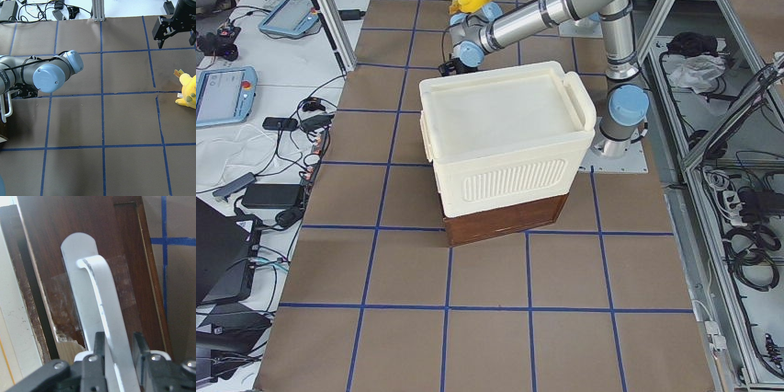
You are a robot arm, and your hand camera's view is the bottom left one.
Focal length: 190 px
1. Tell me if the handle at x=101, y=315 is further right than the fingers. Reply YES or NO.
NO.
